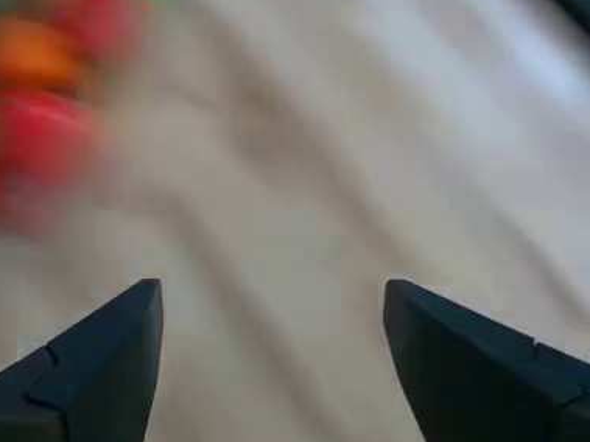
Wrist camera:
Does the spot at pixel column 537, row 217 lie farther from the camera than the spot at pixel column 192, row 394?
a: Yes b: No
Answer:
a
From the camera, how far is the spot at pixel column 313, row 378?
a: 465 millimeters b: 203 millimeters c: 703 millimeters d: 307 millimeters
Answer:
d
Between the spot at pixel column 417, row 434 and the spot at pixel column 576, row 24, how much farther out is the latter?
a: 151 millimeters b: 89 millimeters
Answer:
b
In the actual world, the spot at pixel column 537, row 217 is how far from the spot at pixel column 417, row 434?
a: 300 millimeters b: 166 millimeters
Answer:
b
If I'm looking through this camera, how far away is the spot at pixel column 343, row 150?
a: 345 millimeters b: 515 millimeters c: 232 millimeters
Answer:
a
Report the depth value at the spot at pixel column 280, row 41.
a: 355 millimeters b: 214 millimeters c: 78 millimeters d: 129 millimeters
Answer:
a
